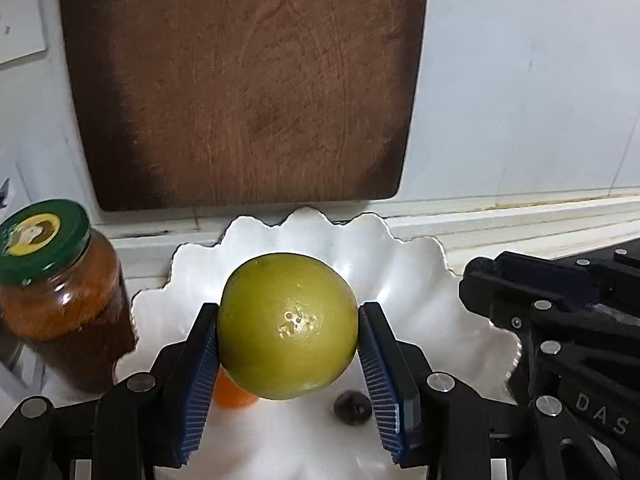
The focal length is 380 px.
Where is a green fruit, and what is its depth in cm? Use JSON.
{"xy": [288, 312], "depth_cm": 10.3}
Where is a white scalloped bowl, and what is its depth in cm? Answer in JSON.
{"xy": [271, 466], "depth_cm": 21.7}
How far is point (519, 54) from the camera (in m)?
0.293
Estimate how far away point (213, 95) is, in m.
0.261
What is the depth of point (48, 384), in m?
0.258
